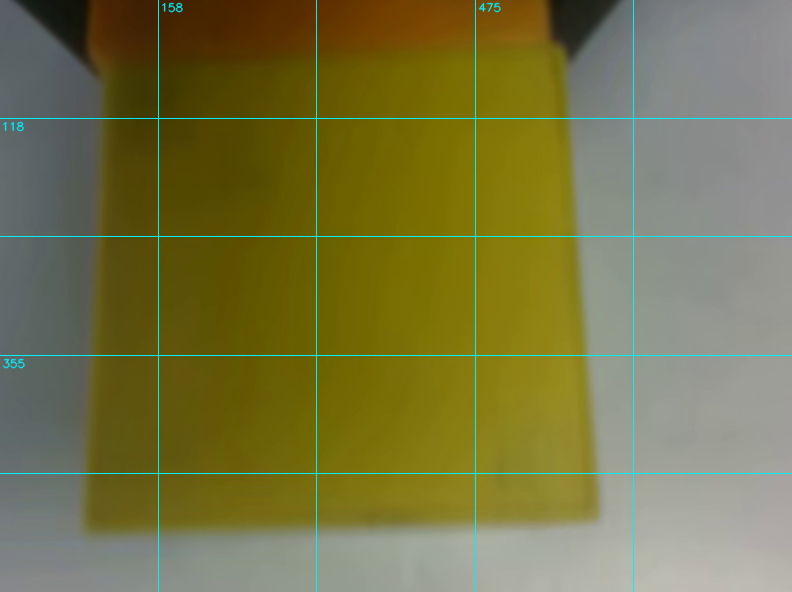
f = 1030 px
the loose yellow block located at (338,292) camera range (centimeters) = 9
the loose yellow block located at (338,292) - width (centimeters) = 4
